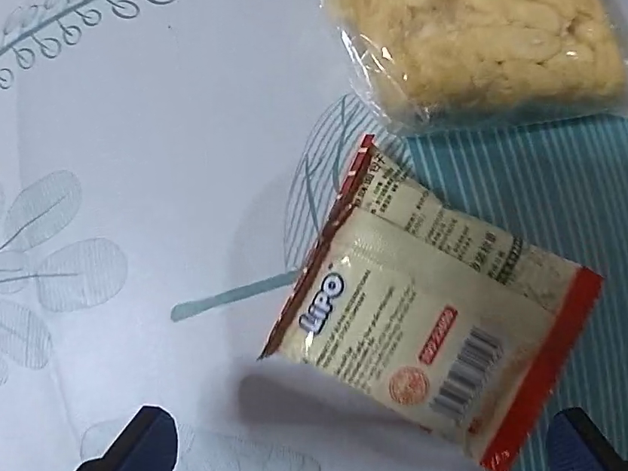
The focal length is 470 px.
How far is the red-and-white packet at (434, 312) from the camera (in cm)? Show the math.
True span ≈ 5.8 cm
Opposite edges: (387, 407), (480, 221)
Span in the image = √((480 − 387)² + (407 − 221)²) = 208 px
Depth = focal length × true span / span in the image = 470 × 5.8 / 208 = 13.1 cm
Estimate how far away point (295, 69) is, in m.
0.138
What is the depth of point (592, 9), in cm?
11.3
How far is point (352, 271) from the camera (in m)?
0.124
